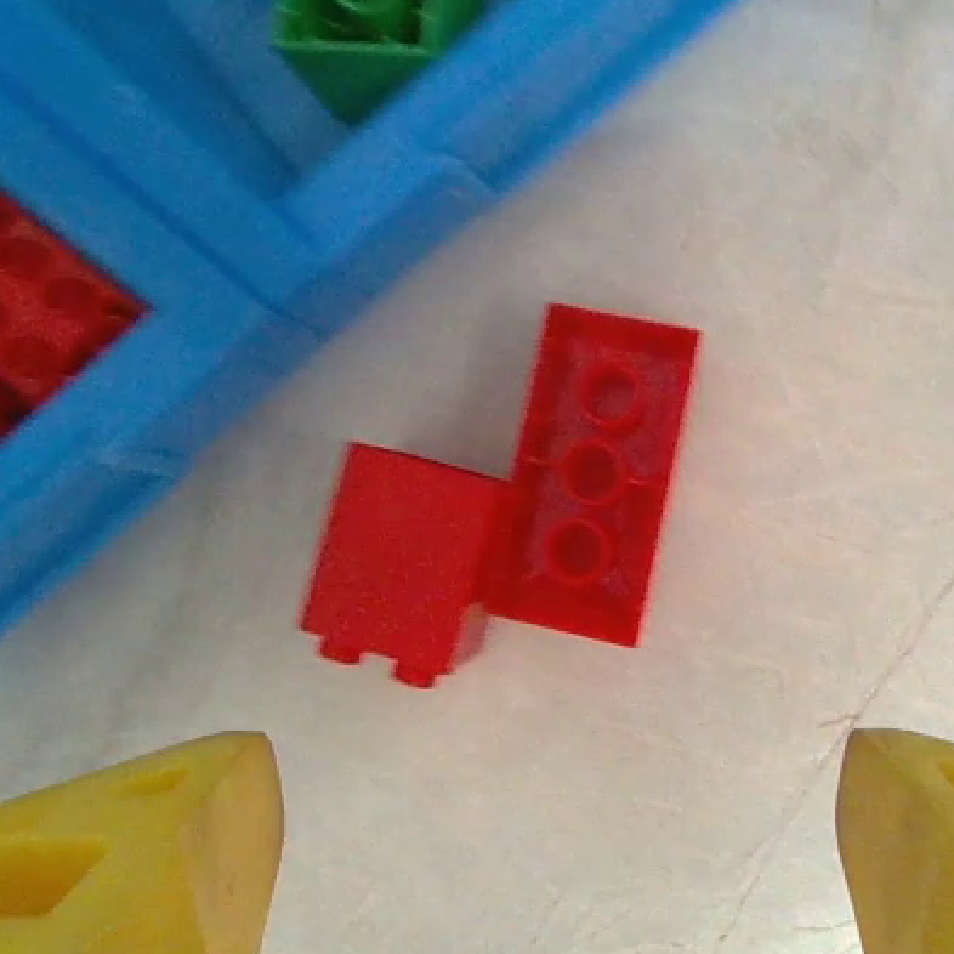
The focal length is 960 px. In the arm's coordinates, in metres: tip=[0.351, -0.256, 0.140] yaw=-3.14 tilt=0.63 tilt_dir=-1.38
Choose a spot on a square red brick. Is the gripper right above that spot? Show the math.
Square red brick: pixel (406, 561)
Spot straight below the gripper: (627, 668)
Error right in the image ≈ -0.040 m
Error up in the image ≈ 0.023 m
Image right, in the arm's axes = (cos(yaw), sin(yaw)) = (cos(-3.14), sin(-3.14)) = (-1.000, -0.002)
Image up, in the arm's axes = (-sin(yaw), cos(yaw)) = (0.002, -1.000)
Move = error right × image right + error up × image up = -0.040 × (-1.000, -0.002) + 0.023 × (0.002, -1.000) = (0.040, -0.023) m
Target = tip + move = (0.351, -0.256) + (0.040, -0.023) = (0.391, -0.279) m
Distance to move = √(0.040² + (-0.023)²) = 0.046 m
Lined up (within 0.02 m)? 0.046 ≥ 0.02, so no
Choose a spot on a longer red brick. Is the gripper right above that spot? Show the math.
Longer red brick: pixel (593, 474)
Spot straight below the gripper: (627, 668)
Error right in the image ≈ -0.004 m
Error up in the image ≈ 0.040 m
Image right, in the arm's axes = (cos(yaw), sin(yaw)) = (cos(-3.14), sin(-3.14)) = (-1.000, -0.002)
Image up, in the arm's axes = (-sin(yaw), cos(yaw)) = (0.002, -1.000)
Move = error right × image right + error up × image up = -0.004 × (-1.000, -0.002) + 0.040 × (0.002, -1.000) = (0.004, -0.040) m
Target = tip + move = (0.351, -0.256) + (0.004, -0.040) = (0.355, -0.296) m
Distance to move = √(0.004² + (-0.040)²) = 0.040 m
Lined up (within 0.02 m)? 0.040 ≥ 0.02, so no
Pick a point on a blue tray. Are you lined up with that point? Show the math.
Blue tray: pixel (493, 108)
Spot straight below the gripper: (627, 668)
Error right in the image ≈ -0.018 m
Error up in the image ≈ 0.101 m
Image right, in the arm's axes = (cos(yaw), sin(yaw)) = (cos(-3.14), sin(-3.14)) = (-1.000, -0.002)
Image up, in the arm's axes = (-sin(yaw), cos(yaw)) = (0.002, -1.000)
Move = error right × image right + error up × image up = -0.018 × (-1.000, -0.002) + 0.101 × (0.002, -1.000) = (0.018, -0.101) m
Target = tip + move = (0.351, -0.256) + (0.018, -0.101) = (0.369, -0.357) m
Distance to move = √(0.018² + (-0.101)²) = 0.103 m
Lined up (within 0.02 m)? 0.103 ≥ 0.02, so no
